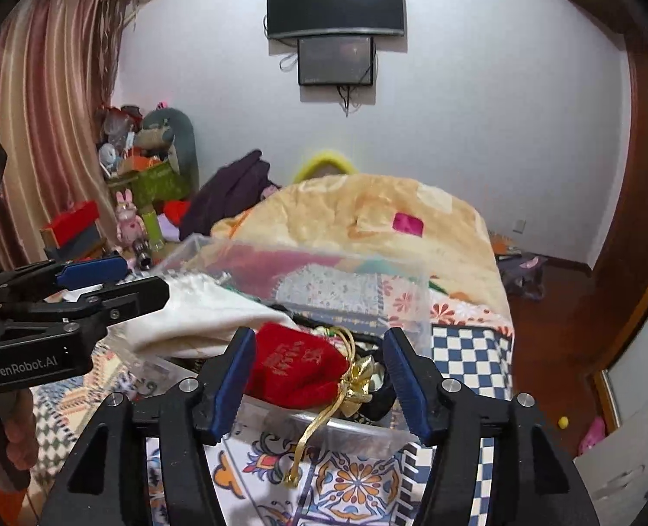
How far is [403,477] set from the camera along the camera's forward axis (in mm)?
143

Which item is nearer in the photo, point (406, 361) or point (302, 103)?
point (406, 361)

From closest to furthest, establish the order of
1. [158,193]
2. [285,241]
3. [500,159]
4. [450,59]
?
[285,241] < [450,59] < [500,159] < [158,193]

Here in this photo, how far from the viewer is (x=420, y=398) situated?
0.071 meters

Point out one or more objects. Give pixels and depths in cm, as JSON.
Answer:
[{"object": "red velvet pouch", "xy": [295, 371], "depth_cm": 13.3}, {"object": "gold ribbon", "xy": [310, 431], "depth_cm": 11.5}]

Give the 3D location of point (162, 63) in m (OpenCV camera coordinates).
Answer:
(-1.121, -1.418, 1.216)

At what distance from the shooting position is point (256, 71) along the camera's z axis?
4.063 feet

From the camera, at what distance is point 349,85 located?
118.9cm

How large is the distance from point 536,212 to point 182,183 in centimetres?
237.5

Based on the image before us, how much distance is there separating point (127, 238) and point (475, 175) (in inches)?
71.78

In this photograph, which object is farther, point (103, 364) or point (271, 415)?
point (103, 364)

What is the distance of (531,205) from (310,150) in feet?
4.780

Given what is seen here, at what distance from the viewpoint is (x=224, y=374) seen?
0.261ft

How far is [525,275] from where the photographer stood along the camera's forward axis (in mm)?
1120

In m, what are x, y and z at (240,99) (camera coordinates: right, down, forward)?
(-0.499, -0.996, 1.348)

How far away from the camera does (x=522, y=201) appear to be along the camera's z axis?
52.29 inches

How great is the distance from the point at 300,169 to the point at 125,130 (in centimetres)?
132.4

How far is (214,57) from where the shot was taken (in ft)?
3.914
